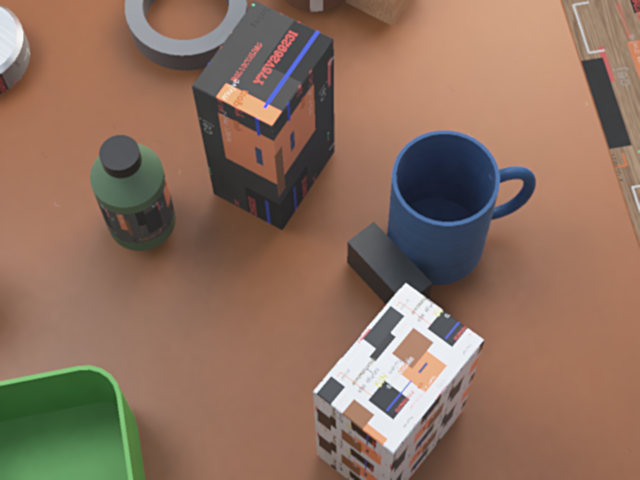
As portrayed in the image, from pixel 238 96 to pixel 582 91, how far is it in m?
0.346

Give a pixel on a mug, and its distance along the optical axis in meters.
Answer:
[448, 193], 1.010 meters

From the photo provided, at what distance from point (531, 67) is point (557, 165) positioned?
0.098 m

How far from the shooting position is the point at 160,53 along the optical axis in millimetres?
1064

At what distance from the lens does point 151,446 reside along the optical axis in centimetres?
94.1

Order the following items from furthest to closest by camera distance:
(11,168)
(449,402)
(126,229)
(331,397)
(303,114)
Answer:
(11,168) > (126,229) > (303,114) > (449,402) > (331,397)

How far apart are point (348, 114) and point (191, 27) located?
6.53 inches

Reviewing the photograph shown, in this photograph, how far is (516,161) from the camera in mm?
1039

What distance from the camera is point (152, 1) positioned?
1110 millimetres

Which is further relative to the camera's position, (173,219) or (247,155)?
(173,219)

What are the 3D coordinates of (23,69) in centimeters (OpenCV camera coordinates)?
(-25.7, -14.8, 107.3)

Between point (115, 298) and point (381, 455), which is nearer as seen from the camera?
point (381, 455)

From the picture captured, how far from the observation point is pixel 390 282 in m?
0.950

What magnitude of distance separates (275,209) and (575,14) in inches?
55.09

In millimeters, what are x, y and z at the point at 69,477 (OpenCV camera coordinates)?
(-188, 178, 929)

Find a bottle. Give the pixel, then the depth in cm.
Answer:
(132,194), 93.2 cm

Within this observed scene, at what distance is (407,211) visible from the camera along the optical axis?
0.900 m

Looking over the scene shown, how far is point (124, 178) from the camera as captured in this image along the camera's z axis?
3.032ft

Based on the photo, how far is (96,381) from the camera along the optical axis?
90.8 centimetres
